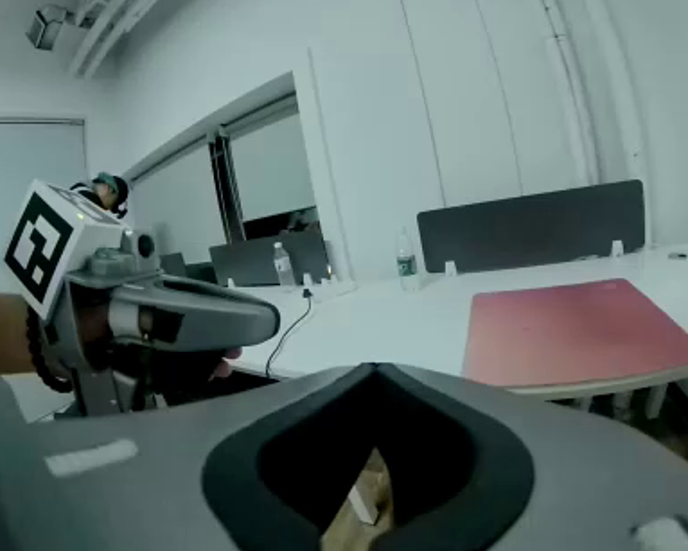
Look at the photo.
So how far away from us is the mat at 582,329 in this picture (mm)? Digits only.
432
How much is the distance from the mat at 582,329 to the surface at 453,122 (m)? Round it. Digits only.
0.82
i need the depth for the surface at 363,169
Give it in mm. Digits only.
1074
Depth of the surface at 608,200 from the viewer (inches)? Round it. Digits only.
24
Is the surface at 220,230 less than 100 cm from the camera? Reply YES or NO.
NO
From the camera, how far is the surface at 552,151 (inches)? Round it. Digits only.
29
